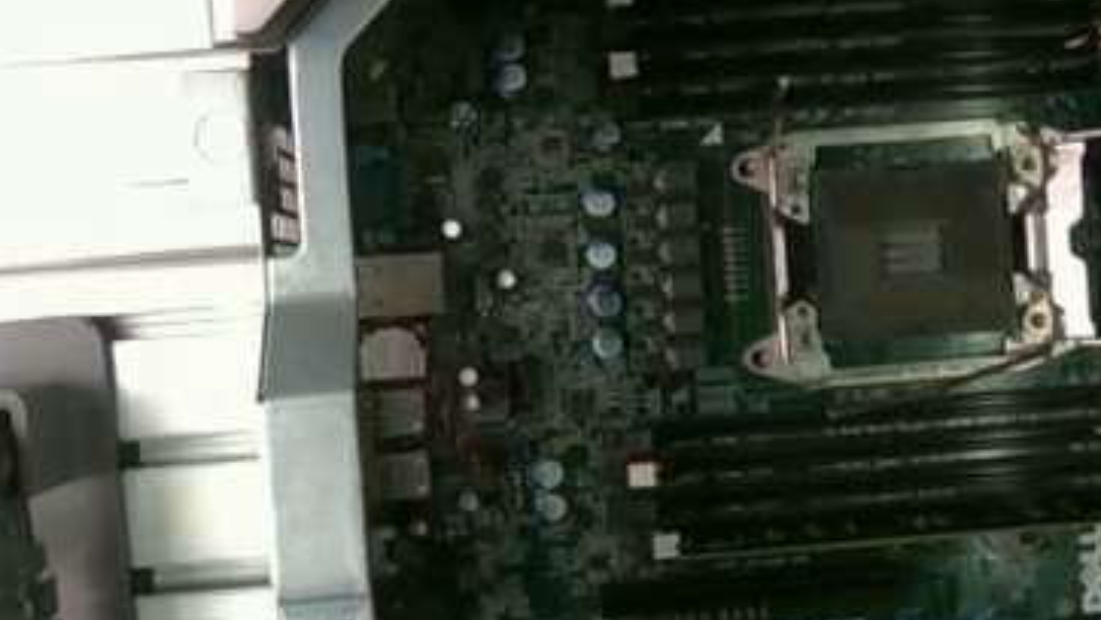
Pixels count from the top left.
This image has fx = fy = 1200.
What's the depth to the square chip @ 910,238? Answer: 35.3 cm
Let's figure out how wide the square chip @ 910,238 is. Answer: 5.9 cm
